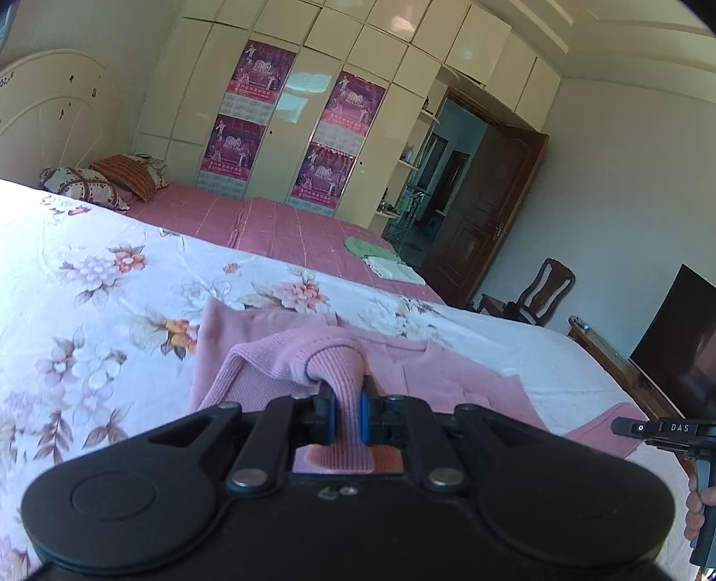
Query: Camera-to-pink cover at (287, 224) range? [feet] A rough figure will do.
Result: 6 ft
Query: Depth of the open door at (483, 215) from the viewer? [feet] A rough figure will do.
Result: 10 ft
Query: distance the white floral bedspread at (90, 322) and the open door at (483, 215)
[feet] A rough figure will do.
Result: 11 ft
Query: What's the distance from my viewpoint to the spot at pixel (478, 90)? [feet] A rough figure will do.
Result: 8 ft
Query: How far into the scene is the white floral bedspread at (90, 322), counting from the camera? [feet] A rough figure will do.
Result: 1 ft
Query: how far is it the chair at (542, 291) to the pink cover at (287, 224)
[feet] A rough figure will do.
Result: 7 ft
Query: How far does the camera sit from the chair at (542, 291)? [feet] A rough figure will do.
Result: 8 ft
